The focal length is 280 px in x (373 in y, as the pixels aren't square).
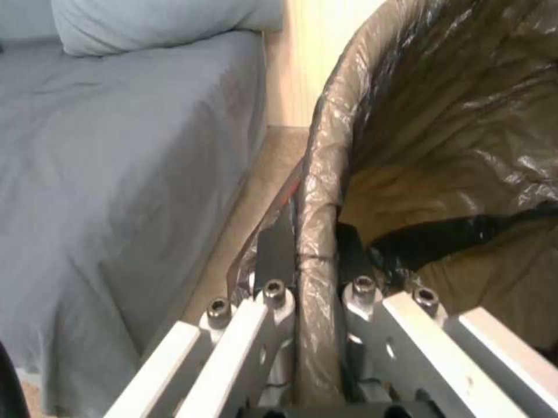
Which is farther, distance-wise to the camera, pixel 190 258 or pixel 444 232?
pixel 190 258

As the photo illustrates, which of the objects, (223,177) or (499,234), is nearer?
(499,234)

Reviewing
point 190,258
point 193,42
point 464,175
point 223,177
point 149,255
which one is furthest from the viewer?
point 193,42

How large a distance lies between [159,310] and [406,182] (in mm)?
396

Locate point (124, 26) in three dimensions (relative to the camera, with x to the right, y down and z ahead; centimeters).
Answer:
(-38.4, -35.2, 71.0)

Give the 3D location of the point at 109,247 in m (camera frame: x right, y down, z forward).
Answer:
(-0.221, 0.033, 0.373)

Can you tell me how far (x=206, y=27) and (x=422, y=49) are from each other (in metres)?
0.666

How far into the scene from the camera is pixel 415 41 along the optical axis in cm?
15.0

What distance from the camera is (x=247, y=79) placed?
69.9cm

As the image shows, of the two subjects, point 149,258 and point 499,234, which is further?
point 149,258

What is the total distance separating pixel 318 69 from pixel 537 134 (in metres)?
0.731

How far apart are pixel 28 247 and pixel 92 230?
7.4 cm

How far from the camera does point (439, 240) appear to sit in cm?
22.6

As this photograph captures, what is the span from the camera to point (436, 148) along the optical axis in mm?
209

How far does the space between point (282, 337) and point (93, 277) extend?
0.344 metres

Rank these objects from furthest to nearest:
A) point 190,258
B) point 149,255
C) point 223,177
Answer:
point 223,177 > point 190,258 > point 149,255

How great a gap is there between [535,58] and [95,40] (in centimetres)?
89.9

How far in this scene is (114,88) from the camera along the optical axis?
615mm

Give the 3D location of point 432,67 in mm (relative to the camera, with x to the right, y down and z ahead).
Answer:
(93, -66, 171)

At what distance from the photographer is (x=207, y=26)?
0.707 meters

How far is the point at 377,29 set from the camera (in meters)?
0.134

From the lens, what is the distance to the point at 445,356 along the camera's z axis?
0.069m

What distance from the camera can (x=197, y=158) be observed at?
0.529m
